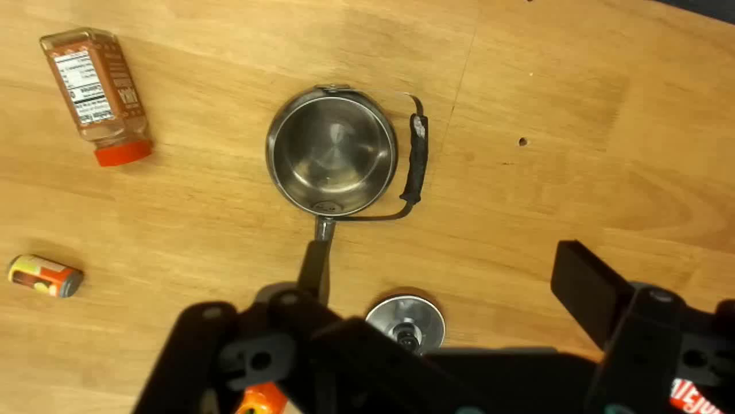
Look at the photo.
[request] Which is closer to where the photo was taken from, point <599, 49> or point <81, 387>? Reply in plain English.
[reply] Point <599, 49>, I think.
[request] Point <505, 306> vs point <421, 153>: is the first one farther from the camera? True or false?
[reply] True
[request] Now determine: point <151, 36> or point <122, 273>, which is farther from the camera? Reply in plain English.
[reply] Looks like point <122, 273>.
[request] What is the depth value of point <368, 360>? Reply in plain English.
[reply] It's roughly 83 mm from the lens.
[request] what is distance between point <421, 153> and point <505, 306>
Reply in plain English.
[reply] About 234 mm.
